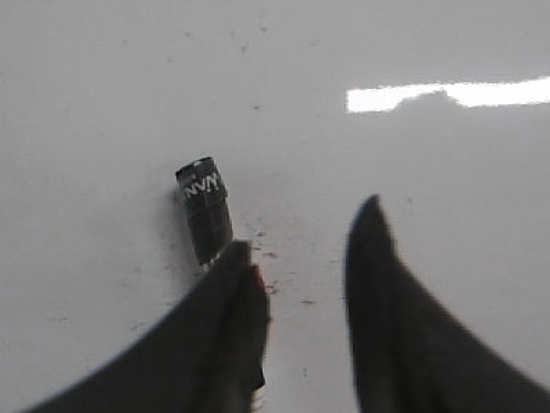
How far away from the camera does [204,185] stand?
31.5 cm

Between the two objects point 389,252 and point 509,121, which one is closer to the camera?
point 389,252

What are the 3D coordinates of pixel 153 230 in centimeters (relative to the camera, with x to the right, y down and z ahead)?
(-6.1, 1.1, 34.7)

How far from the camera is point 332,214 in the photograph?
13.54 inches

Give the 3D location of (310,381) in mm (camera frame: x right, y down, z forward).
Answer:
(18, 87, 354)

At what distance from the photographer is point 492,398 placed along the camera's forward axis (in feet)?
0.242

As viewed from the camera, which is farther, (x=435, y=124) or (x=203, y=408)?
(x=435, y=124)

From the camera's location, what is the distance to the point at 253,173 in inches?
13.51

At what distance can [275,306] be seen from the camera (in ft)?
1.145

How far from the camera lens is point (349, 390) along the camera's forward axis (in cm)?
35.4

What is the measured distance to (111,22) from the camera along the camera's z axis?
1.109 feet

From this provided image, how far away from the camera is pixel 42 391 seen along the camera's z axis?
1.178ft

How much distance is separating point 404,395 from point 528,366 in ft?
0.966

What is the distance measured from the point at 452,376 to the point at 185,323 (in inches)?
1.43

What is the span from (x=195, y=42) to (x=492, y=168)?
0.163 metres

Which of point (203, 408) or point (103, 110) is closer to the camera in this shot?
point (203, 408)

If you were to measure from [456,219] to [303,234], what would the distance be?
0.077 meters

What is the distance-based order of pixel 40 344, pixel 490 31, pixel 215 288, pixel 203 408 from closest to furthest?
pixel 203 408, pixel 215 288, pixel 490 31, pixel 40 344

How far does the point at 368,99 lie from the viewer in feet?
1.107

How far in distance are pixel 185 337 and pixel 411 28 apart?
27.6 cm

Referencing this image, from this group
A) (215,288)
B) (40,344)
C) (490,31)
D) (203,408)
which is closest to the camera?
(203,408)

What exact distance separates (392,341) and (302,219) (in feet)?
0.829

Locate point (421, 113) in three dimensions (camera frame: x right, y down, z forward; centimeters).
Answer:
(7.4, -4.7, 33.7)
